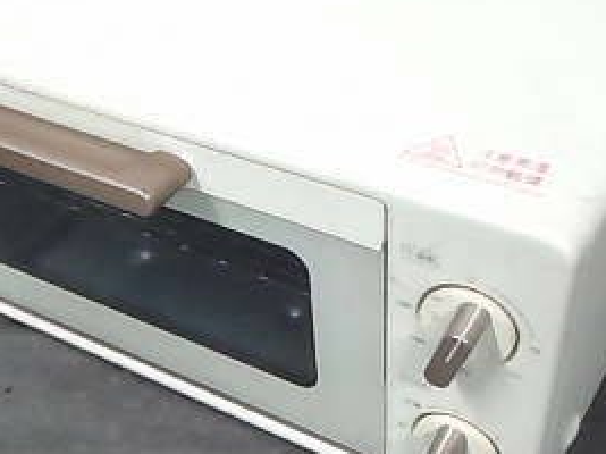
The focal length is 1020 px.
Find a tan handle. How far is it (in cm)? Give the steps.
Position in the image: (114, 173)
Edges: (29, 176), (46, 124)
Span in pixels = sqrt((46 - 29)^2 + (176 - 124)^2) = 55 px
Real span: about 2.2 cm
Distance = focal length * real span / span in pixels = 1020 * 2.2 / 55 = 40.8 cm
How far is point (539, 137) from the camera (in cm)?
34.7
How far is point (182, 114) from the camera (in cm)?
38.1
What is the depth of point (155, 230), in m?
0.446
